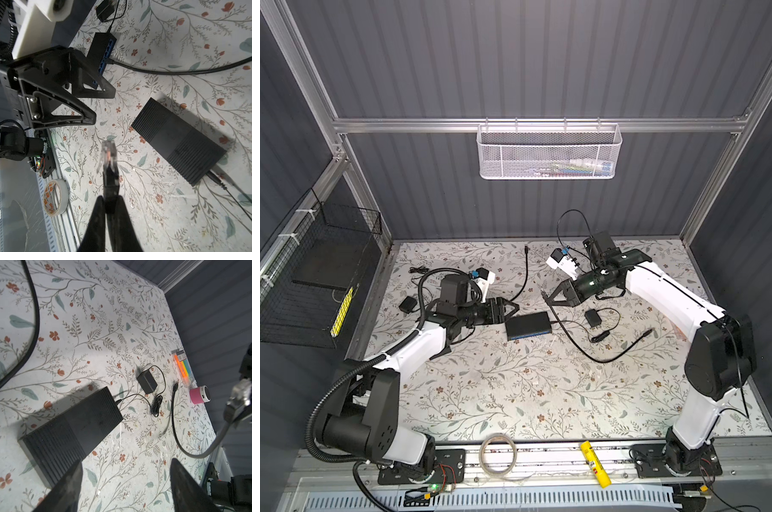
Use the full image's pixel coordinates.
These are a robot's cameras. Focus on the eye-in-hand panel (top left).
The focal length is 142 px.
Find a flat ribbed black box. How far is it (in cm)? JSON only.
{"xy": [178, 141], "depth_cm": 22.5}
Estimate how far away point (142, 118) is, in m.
0.270
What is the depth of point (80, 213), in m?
0.360
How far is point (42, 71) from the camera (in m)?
0.159
